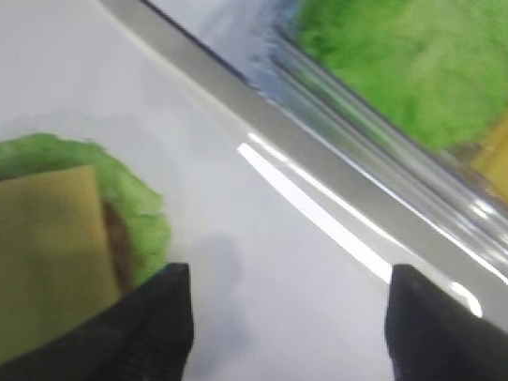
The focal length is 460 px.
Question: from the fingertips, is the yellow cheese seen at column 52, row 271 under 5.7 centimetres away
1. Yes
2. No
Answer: 2

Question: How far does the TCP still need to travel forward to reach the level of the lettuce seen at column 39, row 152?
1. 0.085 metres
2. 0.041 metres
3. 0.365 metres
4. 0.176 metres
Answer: 1

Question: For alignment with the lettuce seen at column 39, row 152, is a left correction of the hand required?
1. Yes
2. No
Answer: 1

